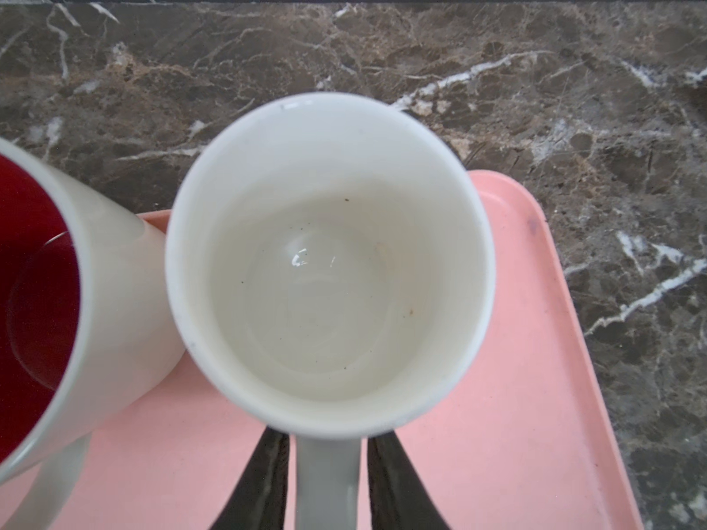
<question>Depth reading at the tray at (526, 367)? (in metres) No need to be exact.</question>
<answer>0.17 meters</answer>
<question>Distance from camera: which is greater, the spot at pixel (553, 147) or the spot at pixel (584, 369)?</question>
<answer>the spot at pixel (553, 147)</answer>
<question>Find the distance between the spot at pixel (523, 503) and the camera. (in metres) No need to be exact.</question>
<answer>0.15 meters</answer>
